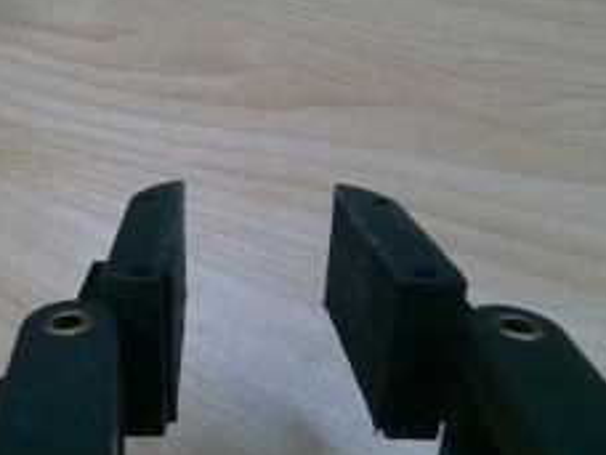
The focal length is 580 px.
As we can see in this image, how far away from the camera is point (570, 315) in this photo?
0.151 m

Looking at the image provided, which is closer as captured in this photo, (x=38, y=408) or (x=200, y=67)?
(x=38, y=408)

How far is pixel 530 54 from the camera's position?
8.55 inches

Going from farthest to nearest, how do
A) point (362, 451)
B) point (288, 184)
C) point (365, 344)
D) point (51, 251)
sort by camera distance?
1. point (288, 184)
2. point (51, 251)
3. point (362, 451)
4. point (365, 344)

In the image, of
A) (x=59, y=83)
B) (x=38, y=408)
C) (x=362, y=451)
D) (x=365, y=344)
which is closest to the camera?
(x=38, y=408)

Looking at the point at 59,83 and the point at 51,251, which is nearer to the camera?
the point at 51,251

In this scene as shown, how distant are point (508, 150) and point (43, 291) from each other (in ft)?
0.466

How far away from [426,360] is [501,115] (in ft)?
0.449

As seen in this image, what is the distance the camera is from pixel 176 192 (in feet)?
0.313

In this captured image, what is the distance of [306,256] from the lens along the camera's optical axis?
6.13 inches

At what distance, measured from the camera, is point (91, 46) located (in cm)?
20.8

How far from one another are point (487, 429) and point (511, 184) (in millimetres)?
121

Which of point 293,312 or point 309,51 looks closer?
point 293,312

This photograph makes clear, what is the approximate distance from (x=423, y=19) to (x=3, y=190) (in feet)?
0.543

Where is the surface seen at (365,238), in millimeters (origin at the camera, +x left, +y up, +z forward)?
(-9, -1, 86)

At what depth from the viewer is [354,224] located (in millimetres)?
90

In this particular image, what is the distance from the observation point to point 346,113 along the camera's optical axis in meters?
0.192

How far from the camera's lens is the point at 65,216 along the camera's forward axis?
0.517ft

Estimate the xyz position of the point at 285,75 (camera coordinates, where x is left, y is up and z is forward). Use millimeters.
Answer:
(7, 54, 203)

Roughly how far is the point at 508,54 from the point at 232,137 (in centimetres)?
10.6

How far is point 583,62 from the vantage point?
21.6 centimetres

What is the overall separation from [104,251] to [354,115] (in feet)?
0.301

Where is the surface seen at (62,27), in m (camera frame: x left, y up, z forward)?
(0.096, 0.080, 0.215)
